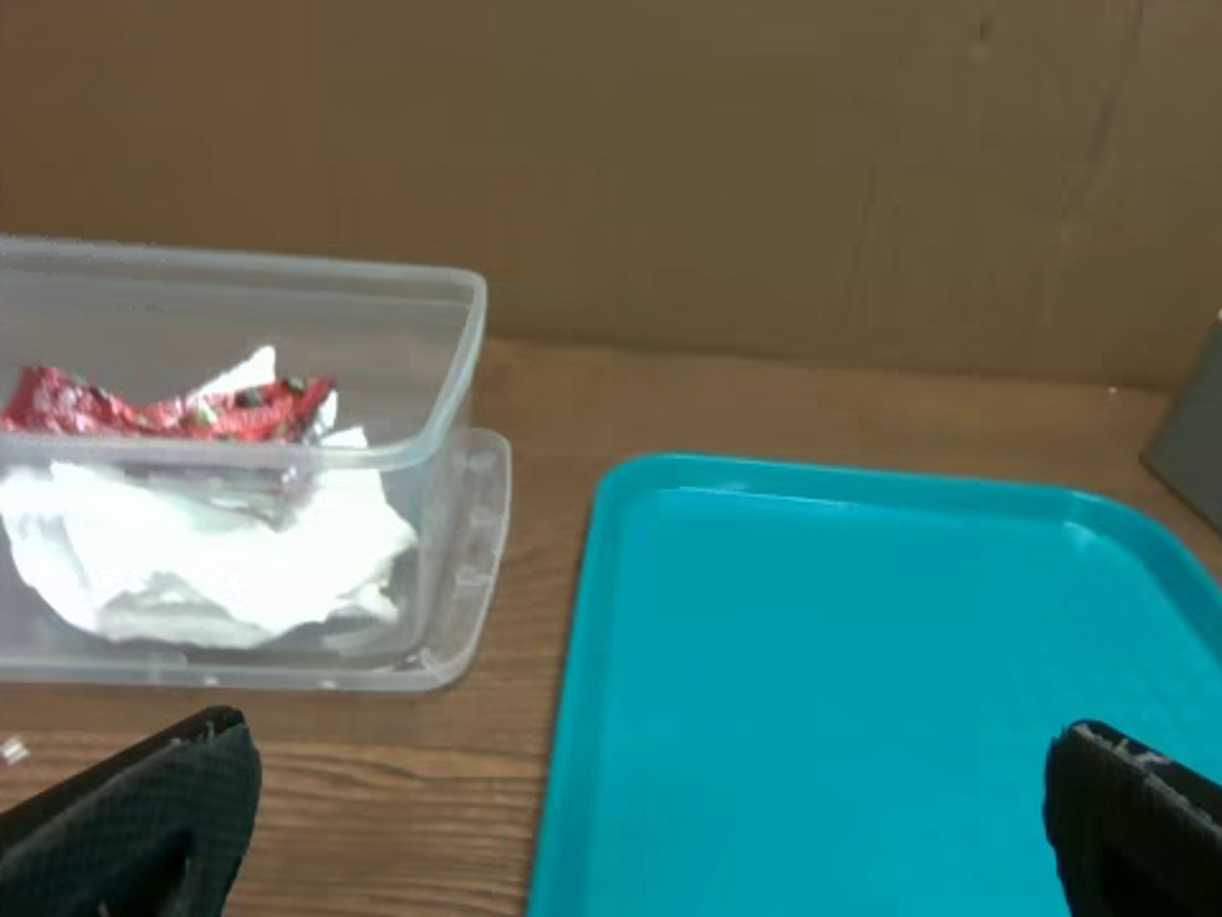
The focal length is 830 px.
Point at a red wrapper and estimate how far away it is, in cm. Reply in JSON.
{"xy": [57, 406], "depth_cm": 33.6}
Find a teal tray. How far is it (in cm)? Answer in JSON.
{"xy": [854, 627], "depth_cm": 37.0}
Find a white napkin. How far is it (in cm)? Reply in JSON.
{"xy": [154, 564], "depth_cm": 29.4}
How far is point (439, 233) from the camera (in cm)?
56.7
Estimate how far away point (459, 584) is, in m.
0.359
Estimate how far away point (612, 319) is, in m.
0.602
